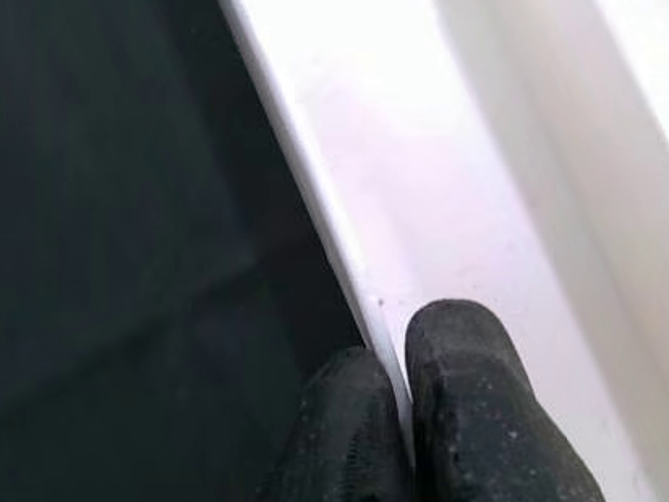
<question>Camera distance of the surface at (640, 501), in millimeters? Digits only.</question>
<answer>142</answer>
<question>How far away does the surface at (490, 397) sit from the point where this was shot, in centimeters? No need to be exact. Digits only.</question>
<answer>7</answer>
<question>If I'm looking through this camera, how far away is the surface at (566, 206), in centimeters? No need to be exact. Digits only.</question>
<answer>16</answer>
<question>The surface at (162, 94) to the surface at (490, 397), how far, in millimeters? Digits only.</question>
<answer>174</answer>
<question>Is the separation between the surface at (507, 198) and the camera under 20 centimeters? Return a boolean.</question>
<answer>true</answer>
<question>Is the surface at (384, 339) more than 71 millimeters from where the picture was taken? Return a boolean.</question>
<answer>true</answer>
